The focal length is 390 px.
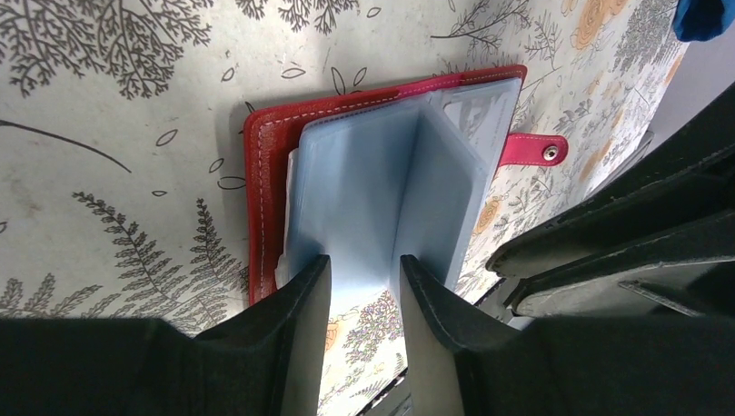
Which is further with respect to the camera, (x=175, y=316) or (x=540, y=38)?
(x=540, y=38)

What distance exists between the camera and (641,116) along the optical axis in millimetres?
495

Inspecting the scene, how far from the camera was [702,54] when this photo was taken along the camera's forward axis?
0.533 m

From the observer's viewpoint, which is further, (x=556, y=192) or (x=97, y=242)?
(x=556, y=192)

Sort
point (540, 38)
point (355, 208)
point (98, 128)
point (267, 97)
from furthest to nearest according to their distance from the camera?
1. point (540, 38)
2. point (355, 208)
3. point (267, 97)
4. point (98, 128)

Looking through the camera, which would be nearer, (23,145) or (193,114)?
(23,145)

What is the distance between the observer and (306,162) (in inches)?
4.53

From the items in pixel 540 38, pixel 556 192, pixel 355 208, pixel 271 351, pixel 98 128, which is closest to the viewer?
pixel 271 351

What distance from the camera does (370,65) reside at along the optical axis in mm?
128

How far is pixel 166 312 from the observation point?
0.118 meters

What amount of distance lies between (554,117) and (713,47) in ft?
1.480

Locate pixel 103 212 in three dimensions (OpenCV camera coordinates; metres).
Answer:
(-0.062, 0.001, 0.091)

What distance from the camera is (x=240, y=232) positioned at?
0.404 ft

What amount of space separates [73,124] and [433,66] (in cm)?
11.9

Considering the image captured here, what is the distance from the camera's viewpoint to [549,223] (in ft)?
0.466

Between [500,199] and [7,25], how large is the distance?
259mm

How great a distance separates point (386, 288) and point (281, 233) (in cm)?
8.3

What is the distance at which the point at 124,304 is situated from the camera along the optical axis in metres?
0.106

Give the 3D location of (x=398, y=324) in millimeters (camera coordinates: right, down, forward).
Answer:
(20, 75, 251)

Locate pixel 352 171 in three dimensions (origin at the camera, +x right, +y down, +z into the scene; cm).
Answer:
(-0.5, -1.2, 13.2)

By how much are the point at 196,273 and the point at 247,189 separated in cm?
3.1

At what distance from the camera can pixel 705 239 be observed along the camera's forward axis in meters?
0.117

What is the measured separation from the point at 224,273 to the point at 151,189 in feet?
0.132
